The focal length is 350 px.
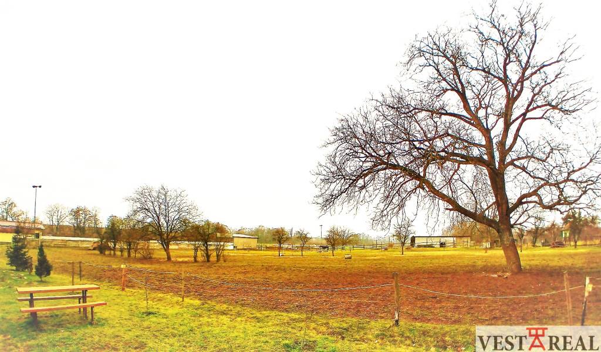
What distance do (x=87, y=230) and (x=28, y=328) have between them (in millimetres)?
4413

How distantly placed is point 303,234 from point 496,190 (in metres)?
8.15

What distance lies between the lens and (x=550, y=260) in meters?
12.9

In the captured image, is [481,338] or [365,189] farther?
[365,189]

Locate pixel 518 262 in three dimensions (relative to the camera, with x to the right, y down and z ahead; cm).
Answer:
(667, 265, 1065)

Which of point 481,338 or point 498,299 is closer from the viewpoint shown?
point 481,338

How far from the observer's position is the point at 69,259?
10.7 meters

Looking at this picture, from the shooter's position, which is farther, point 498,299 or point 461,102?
point 461,102

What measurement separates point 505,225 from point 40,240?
1384 cm

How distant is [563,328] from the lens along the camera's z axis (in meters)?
6.59

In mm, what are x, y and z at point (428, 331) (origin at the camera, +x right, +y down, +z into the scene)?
(2387, 2900, 6480)

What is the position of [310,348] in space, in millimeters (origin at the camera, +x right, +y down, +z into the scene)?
(178, 3004, 6051)

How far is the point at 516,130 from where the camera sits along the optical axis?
10.3 metres

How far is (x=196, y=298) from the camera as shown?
9500 millimetres

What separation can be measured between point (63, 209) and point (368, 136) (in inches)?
346

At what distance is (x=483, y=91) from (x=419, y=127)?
2359mm

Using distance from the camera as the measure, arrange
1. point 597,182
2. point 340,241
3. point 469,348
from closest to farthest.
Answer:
1. point 469,348
2. point 597,182
3. point 340,241

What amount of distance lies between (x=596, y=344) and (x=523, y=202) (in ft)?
17.5

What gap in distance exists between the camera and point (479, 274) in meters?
11.0

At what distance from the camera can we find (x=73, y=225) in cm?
1028

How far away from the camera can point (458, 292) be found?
9180mm

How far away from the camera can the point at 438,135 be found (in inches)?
391

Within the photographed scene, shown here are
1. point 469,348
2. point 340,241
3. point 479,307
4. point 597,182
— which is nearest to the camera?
point 469,348
